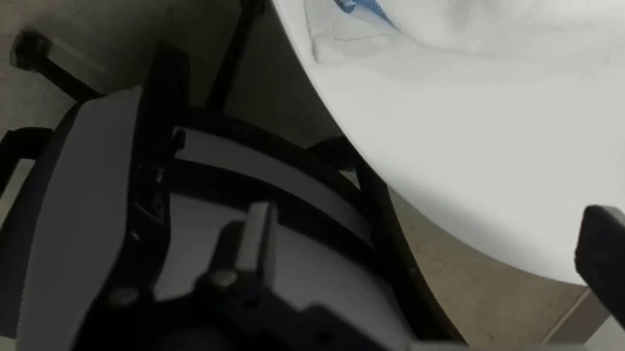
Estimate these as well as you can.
(1) point <149, 261> or point <168, 346> nearer to camera
Solution: The nearer one is point <168, 346>.
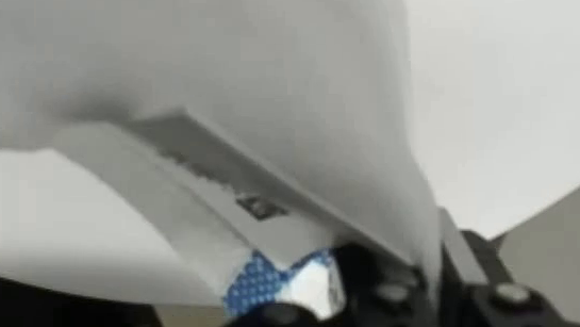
(2) point <365, 299> or point <548, 69> nearer to camera
Solution: The nearer one is point <365, 299>.
